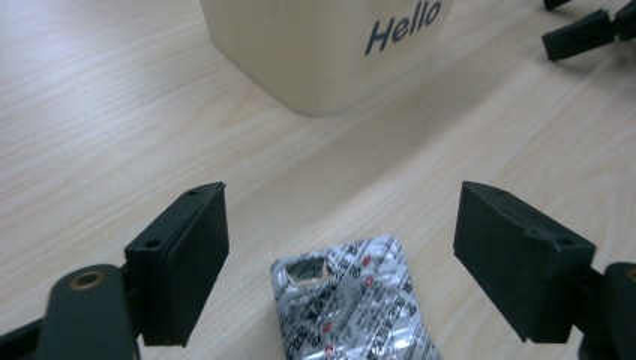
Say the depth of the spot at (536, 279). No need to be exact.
0.07 meters
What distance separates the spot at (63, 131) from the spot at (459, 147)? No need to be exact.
0.24 meters
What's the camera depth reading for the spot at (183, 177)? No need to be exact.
0.18 meters
